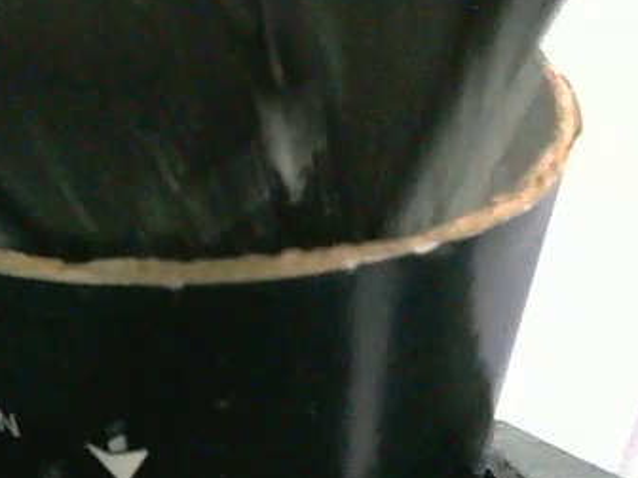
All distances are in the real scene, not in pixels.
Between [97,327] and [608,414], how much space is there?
1.890 ft

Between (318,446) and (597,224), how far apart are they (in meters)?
0.599

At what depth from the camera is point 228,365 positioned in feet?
0.172

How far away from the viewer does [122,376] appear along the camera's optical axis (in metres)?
0.052

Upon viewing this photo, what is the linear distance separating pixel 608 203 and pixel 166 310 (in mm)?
634

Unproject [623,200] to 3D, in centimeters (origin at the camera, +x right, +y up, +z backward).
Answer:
(25.0, 3.1, -64.9)

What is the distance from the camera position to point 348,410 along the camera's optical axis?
5.9 centimetres

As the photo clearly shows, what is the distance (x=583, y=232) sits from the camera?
60.4 centimetres

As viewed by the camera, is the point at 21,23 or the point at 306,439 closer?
the point at 21,23

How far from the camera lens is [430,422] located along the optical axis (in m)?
0.068

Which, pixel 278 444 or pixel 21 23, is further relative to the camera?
pixel 278 444

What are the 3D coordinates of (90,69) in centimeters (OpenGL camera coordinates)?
(-1.3, 0.9, -4.1)

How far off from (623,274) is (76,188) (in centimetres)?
63.2

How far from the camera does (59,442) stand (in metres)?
0.058

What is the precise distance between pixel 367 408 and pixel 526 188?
2.2 centimetres

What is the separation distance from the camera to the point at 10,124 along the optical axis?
0.043 m

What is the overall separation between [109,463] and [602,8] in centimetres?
67.1

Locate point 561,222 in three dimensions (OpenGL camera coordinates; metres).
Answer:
(0.182, 0.011, -0.589)

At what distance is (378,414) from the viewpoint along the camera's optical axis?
0.062 m

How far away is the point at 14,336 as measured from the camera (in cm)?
5.2
